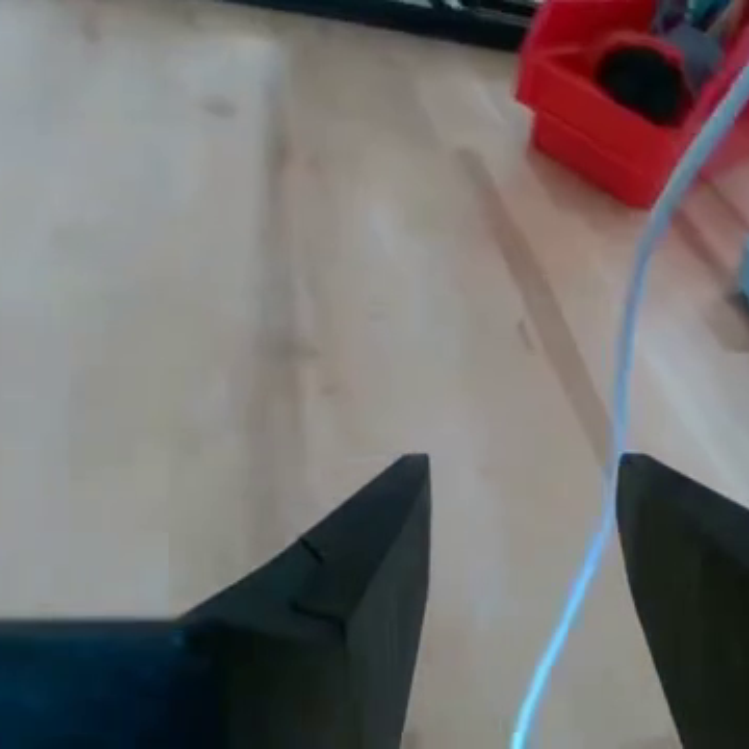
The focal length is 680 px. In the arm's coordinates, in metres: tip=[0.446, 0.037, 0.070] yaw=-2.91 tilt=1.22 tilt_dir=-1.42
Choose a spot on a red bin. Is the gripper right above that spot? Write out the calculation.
Red bin: at (589, 134)
Spot straight below the gripper: (441, 690)
Gap right in the image ≈ 0.061 m
Gap up in the image ≈ 0.270 m
Image right, in the arm's axes = (cos(yaw), sin(yaw)) = (cos(-2.91), sin(-2.91)) = (-0.973, -0.230)
Image up, in the arm's axes = (-sin(yaw), cos(yaw)) = (0.230, -0.973)
Move = gap right × image right + gap up × image up = 0.061 × (-0.973, -0.230) + 0.270 × (0.230, -0.973) = (0.003, -0.277) m
Goal = tip + move = (0.446, 0.037) + (0.003, -0.277) = (0.449, -0.240) m
Length of the move = √(0.003² + (-0.277)²) = 0.277 m
Lined up (within 0.02 m)? 0.277 ≥ 0.02, so no
